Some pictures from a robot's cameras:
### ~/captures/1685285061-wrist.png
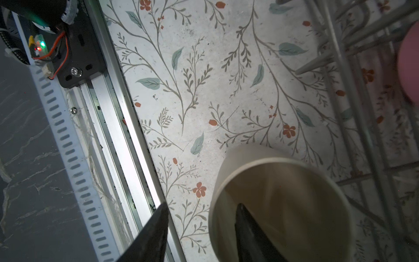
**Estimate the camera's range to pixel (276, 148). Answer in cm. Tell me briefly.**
About 18.0 cm.

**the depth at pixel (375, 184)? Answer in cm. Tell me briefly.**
16.7 cm, roughly.

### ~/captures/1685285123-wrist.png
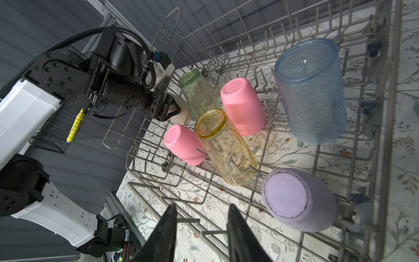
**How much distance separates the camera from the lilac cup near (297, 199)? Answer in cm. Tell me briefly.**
Roughly 15.3 cm from the viewpoint.

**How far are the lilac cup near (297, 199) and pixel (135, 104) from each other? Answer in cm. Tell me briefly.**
33.0 cm

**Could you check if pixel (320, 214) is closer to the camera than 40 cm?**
yes

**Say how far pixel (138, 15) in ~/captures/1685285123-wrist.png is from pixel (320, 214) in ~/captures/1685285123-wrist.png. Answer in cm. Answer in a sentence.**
I get 87.3 cm.

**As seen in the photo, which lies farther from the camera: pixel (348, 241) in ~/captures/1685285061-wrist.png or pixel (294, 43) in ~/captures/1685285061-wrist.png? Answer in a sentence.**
That's pixel (294, 43) in ~/captures/1685285061-wrist.png.

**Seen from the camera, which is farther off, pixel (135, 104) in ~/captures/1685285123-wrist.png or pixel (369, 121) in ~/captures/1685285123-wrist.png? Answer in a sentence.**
That would be pixel (135, 104) in ~/captures/1685285123-wrist.png.

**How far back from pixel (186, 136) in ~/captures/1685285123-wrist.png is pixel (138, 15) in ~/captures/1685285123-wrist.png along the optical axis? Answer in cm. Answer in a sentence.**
Pixel (138, 15) in ~/captures/1685285123-wrist.png sits 31.8 cm further back.

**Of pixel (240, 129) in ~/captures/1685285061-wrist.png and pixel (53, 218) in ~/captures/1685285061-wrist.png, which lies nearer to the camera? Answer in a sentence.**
Pixel (240, 129) in ~/captures/1685285061-wrist.png is nearer the lens.

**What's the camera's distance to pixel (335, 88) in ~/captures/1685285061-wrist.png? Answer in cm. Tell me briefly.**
Roughly 16.6 cm from the viewpoint.

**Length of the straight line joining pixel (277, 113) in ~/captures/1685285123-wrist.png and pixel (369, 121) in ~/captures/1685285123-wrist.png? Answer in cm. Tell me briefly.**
approx 18.1 cm

